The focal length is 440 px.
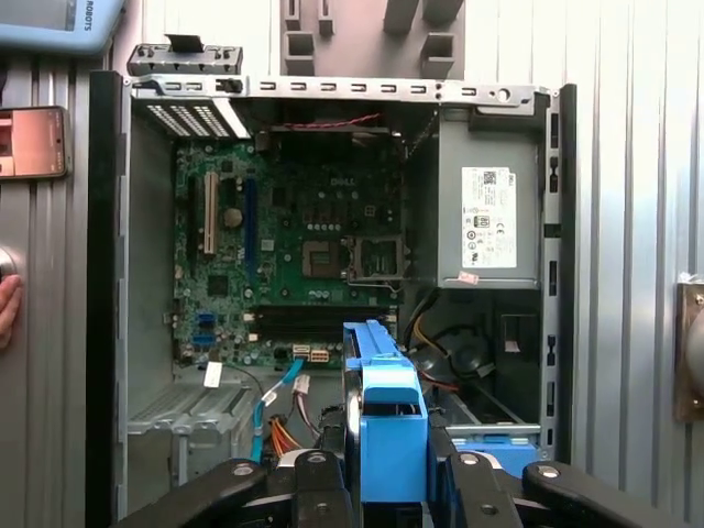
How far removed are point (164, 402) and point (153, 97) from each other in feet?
0.855

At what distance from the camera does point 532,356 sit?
333 mm

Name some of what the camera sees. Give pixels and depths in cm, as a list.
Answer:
- blue rail [392, 411]: 13.8 cm

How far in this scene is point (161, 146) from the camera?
43.5 cm

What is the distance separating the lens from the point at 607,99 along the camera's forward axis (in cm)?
49.7

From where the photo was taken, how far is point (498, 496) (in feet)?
0.304

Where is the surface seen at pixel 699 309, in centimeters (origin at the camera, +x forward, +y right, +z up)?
(49.2, 39.7, -4.6)

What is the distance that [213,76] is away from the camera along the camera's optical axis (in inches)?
12.31

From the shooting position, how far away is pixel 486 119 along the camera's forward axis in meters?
0.325

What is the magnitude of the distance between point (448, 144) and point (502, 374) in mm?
242

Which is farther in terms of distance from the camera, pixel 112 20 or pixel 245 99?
pixel 112 20

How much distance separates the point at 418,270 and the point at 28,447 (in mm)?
467

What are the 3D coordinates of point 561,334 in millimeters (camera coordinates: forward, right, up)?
(327, 158, -50)

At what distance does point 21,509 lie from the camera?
0.474 metres

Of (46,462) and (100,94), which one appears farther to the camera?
(46,462)

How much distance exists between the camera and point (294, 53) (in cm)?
45.9

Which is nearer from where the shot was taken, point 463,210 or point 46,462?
point 463,210

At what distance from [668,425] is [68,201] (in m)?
0.727
